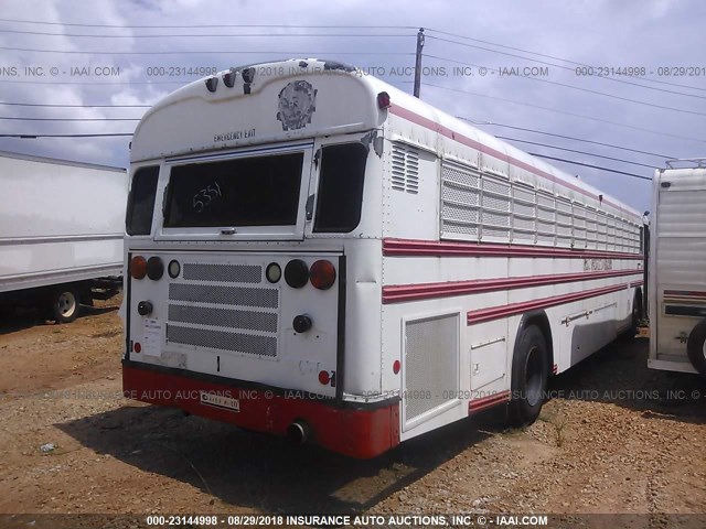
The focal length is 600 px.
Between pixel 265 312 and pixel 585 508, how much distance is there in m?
2.75

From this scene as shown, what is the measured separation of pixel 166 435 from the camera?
225 inches

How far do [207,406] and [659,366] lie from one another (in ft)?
18.6

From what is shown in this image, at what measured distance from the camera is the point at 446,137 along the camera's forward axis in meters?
4.56

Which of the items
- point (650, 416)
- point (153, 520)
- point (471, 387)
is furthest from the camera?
point (650, 416)

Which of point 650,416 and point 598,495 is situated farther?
point 650,416

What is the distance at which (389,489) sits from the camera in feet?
14.8

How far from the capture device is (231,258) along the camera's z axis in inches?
175

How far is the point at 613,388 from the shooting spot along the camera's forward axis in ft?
26.8

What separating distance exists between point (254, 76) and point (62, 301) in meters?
10.2

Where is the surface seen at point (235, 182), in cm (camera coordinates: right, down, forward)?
(-90, -63, 456)

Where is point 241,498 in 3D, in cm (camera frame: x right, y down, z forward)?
(-81, 170, 431)

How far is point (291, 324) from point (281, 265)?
42 centimetres

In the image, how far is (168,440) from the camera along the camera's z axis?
5594 millimetres

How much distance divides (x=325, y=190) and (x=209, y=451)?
2.77 metres

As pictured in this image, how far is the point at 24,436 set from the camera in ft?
18.7

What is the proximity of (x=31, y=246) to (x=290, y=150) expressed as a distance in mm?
9300

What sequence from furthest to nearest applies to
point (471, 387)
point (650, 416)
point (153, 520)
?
1. point (650, 416)
2. point (471, 387)
3. point (153, 520)

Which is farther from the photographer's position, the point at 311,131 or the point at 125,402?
the point at 125,402

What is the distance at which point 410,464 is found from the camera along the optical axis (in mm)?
5035

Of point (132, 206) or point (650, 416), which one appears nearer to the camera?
point (132, 206)

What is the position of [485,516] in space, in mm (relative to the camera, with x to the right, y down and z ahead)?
(924, 1753, 4141)

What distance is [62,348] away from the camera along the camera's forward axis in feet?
33.8
